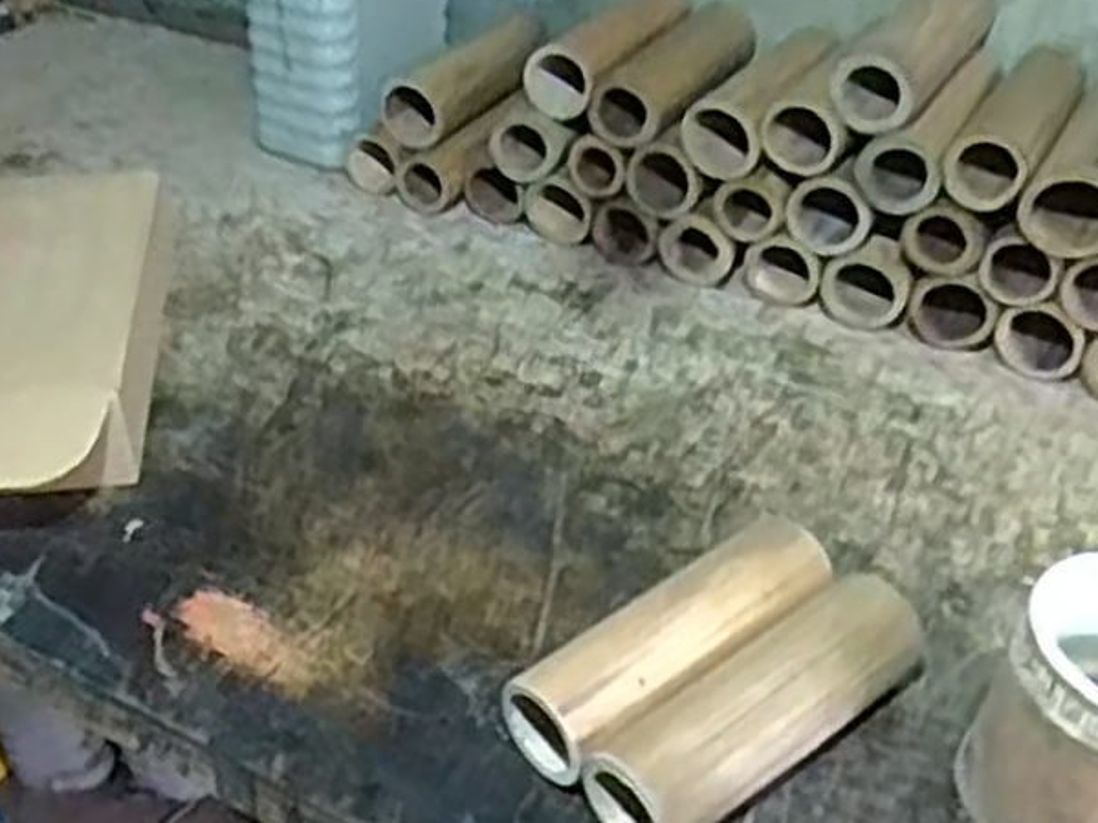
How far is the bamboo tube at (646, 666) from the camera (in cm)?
67.2
